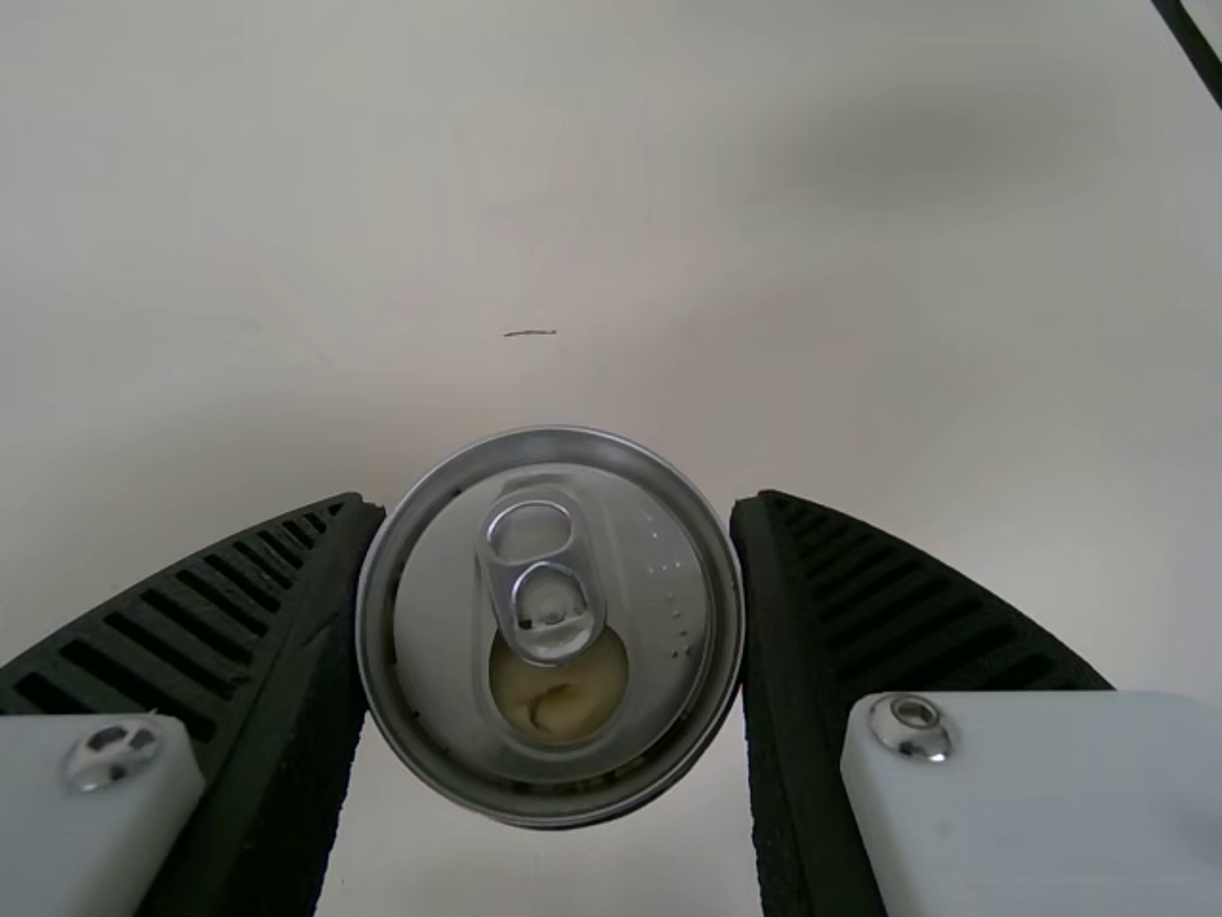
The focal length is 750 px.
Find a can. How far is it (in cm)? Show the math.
Location: (554, 621)
Endpoints: (549, 428), (549, 828)
Size in pixels = 828 − 428 = 400 px
True size ≈ 5.7 cm
Depth = focal length × true size ÷ size in pixels = 750 × 5.7 ÷ 400 = 10.7 cm
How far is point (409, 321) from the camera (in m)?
0.324
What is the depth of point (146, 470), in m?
0.294
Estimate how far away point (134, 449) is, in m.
0.296
